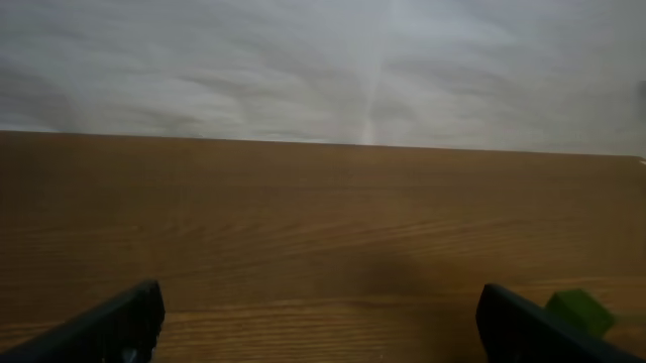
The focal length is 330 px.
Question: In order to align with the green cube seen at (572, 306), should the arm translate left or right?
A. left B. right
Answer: B

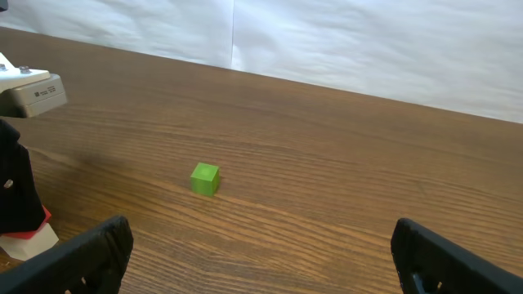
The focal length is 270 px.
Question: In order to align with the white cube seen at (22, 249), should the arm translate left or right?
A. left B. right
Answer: A

